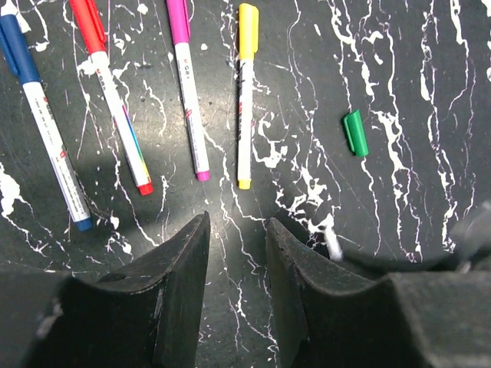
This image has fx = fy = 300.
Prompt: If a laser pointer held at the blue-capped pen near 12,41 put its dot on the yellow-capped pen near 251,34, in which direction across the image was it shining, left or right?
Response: Right.

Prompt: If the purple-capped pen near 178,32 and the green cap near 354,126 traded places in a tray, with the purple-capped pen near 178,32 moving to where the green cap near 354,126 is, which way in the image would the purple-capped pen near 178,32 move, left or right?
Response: Right.

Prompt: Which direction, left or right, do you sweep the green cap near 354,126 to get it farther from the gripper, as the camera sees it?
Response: Right.

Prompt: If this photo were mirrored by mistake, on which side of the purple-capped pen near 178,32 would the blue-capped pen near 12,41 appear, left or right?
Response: Right.

